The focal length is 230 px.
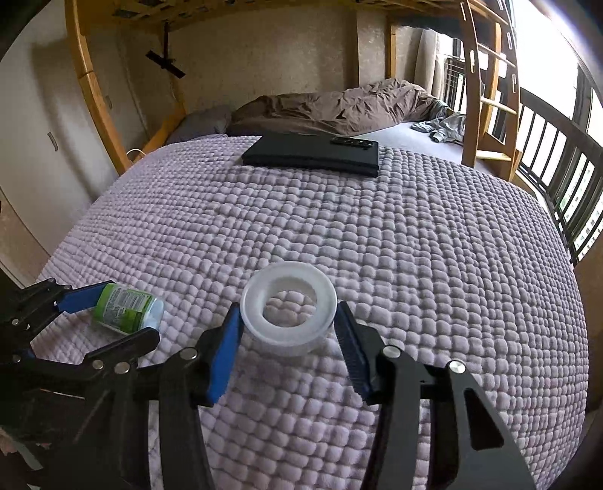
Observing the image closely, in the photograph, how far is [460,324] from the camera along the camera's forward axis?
0.383ft

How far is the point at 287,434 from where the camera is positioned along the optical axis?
3.76 inches

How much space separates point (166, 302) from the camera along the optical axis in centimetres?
15.5

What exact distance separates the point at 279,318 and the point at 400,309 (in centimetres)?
7.6

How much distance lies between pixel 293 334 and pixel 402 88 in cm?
199.3

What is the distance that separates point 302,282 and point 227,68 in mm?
2180

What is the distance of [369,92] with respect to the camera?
1437 mm

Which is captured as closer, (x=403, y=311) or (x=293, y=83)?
(x=403, y=311)

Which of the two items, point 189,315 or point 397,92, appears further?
point 397,92

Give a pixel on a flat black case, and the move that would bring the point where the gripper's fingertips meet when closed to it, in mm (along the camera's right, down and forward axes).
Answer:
(311,155), offset (23, -145, 107)

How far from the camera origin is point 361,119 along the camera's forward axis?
4.023 ft

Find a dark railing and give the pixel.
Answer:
(557,166)

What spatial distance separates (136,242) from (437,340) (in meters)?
0.269

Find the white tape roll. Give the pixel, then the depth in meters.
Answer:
(288, 307), 0.143 meters

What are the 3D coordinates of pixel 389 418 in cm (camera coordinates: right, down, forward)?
(2.6, 4.2, 4.5)

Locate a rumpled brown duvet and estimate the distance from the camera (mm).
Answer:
[331,106], 1326 mm

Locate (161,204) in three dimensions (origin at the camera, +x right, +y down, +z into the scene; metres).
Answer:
(-0.148, -0.059, 0.239)

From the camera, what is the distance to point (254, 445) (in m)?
0.092

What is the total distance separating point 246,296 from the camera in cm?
12.2

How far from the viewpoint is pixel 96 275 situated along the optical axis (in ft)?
0.596

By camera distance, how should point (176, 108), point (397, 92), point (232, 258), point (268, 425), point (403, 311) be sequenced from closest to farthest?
1. point (268, 425)
2. point (403, 311)
3. point (232, 258)
4. point (397, 92)
5. point (176, 108)
